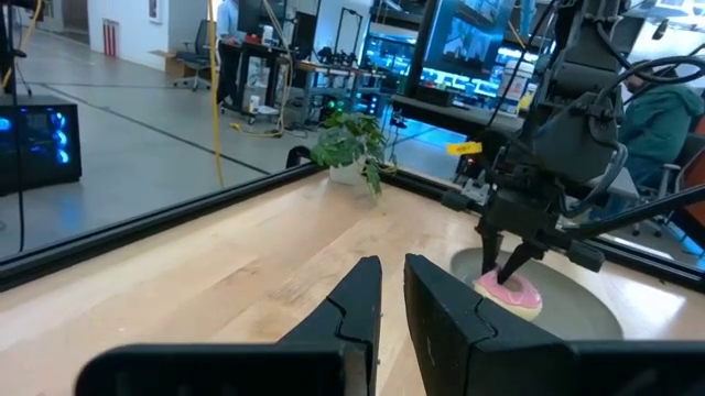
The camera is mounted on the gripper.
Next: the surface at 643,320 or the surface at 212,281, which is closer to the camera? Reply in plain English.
It looks like the surface at 212,281 is nearer.
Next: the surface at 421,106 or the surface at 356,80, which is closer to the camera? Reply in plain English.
It looks like the surface at 421,106 is nearer.
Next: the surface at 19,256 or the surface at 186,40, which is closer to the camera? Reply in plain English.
It looks like the surface at 19,256 is nearer.
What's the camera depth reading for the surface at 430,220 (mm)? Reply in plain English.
I'd say 629 millimeters.
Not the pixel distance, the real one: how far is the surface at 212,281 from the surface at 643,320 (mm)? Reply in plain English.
Roughly 546 millimeters in a straight line.
